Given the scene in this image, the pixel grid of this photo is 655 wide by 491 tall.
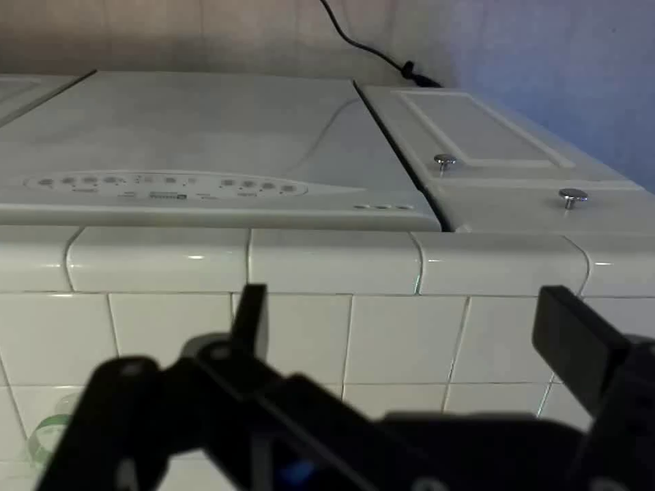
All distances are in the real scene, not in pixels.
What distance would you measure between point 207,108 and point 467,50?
2.211ft

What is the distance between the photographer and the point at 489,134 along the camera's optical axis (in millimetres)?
823

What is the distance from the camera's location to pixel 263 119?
0.832 metres

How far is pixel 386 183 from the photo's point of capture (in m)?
0.602

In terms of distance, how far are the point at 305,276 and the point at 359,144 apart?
346mm

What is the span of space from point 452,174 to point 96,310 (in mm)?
442

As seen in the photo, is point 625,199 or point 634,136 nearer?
point 625,199

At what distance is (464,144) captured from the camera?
75.7cm

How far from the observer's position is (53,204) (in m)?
0.491

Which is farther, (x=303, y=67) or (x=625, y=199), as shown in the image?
(x=303, y=67)

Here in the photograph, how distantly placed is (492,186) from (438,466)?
0.583 metres

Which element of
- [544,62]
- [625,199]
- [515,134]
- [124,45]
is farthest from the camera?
[544,62]

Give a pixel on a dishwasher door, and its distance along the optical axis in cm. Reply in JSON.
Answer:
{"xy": [199, 137], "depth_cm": 71.8}

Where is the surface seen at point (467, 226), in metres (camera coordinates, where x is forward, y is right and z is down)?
(0.511, 0.141, -0.020)

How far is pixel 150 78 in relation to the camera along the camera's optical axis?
42.53 inches

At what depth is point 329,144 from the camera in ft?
2.402

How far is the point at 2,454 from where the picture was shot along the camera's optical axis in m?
0.531

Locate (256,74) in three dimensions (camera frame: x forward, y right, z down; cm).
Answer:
(117.4, -16.9, -40.3)
